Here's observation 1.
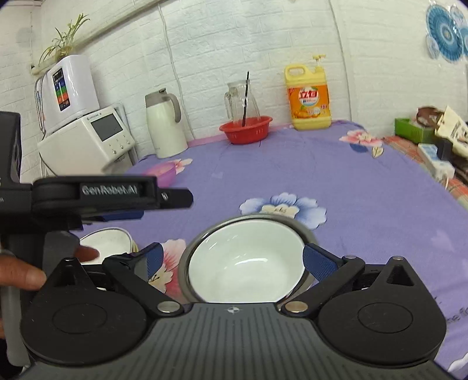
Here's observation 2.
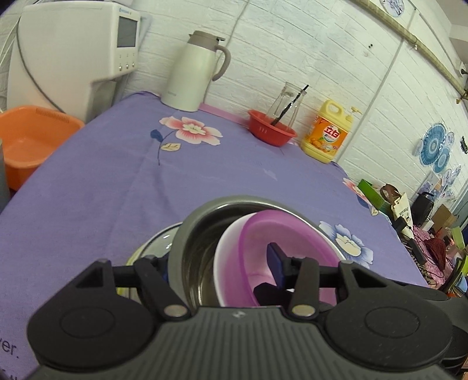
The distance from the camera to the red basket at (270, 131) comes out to six hundred fifty-five millimetres.
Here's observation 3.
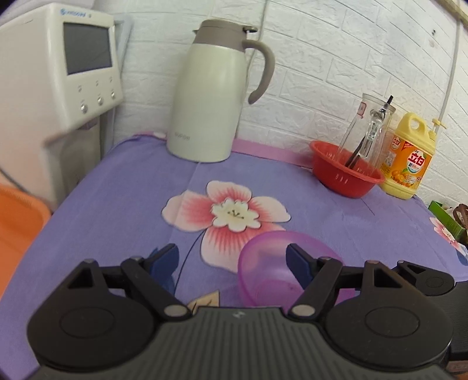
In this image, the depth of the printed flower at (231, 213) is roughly two hundred seventy-five millimetres.
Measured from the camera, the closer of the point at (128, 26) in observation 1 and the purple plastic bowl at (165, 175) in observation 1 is the purple plastic bowl at (165, 175) in observation 1.
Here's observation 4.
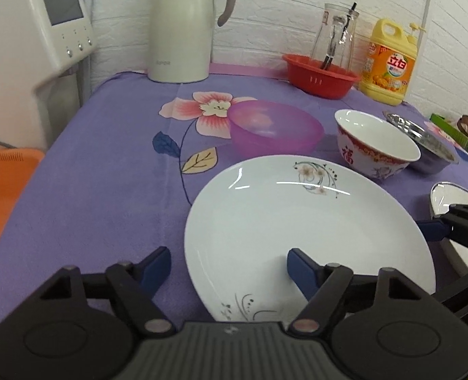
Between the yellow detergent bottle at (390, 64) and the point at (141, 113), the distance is six hundred fifteen millimetres.
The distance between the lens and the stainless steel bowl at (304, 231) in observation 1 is two hundred nineteen millimetres.
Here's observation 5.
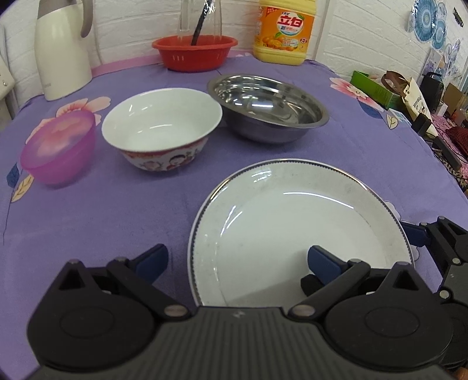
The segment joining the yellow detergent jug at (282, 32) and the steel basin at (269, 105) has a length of three hundred thirty millimetres.
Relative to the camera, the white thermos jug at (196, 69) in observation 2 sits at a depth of five hundred fifty-seven millimetres.
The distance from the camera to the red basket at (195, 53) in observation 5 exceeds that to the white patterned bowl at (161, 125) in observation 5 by one hundred twenty millimetres.
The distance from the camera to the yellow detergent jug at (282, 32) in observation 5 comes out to four hundred twenty-five millimetres.
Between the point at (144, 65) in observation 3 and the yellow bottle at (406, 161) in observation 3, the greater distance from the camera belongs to the yellow bottle at (406, 161) in observation 3.
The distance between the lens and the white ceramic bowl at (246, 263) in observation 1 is two hundred thirty-eight millimetres.
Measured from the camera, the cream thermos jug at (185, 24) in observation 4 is three hundred eighty-three millimetres away.
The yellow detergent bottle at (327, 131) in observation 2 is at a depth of seven hundred fifty-five millimetres.
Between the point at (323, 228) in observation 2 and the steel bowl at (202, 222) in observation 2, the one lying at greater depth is the point at (323, 228) in observation 2.
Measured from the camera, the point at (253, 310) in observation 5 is sixty millimetres away.
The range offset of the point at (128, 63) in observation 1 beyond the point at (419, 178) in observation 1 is four hundred fifty millimetres.
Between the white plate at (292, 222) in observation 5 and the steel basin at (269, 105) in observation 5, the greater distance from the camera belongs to the steel basin.
